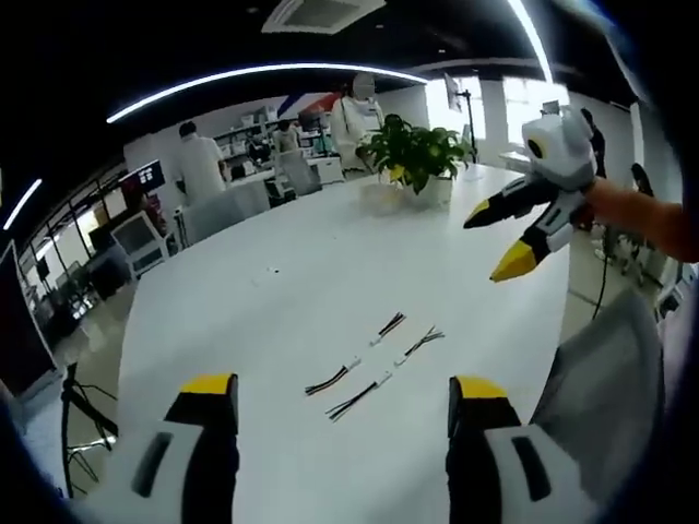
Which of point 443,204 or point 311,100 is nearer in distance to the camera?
point 443,204

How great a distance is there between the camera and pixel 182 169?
1785mm

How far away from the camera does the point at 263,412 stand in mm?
257

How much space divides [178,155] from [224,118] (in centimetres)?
334.1

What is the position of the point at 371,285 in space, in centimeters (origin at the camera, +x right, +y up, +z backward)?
(4.7, -3.0, -46.2)

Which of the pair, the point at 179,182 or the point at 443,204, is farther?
the point at 179,182

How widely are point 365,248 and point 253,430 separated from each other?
18.99 inches

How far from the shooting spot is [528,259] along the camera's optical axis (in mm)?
169

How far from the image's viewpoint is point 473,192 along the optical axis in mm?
910

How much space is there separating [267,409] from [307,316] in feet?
0.626

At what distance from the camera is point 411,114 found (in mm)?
4679

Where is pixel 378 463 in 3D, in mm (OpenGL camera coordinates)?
(33, -213, -187)

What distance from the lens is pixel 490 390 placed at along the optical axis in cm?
7.7

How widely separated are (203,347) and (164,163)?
3.300 metres

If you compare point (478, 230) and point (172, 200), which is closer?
point (478, 230)

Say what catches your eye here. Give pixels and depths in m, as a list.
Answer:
- white table (251, 317): 0.430 m
- potted plant (413, 162): 0.663 m

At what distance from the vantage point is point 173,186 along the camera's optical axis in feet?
7.541

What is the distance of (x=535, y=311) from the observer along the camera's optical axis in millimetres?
312
